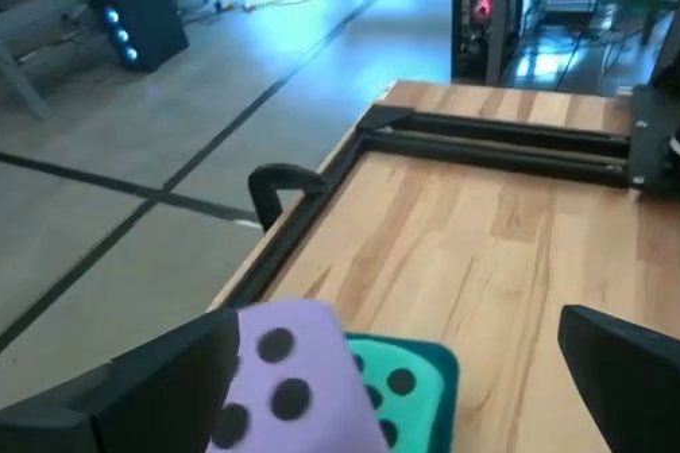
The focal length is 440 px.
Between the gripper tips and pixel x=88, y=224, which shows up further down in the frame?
the gripper tips
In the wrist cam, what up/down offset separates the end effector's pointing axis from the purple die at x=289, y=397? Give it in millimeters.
down 59
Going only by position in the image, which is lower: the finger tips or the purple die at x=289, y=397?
the purple die at x=289, y=397
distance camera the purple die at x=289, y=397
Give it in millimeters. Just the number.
172
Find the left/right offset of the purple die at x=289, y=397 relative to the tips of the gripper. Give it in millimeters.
left 40
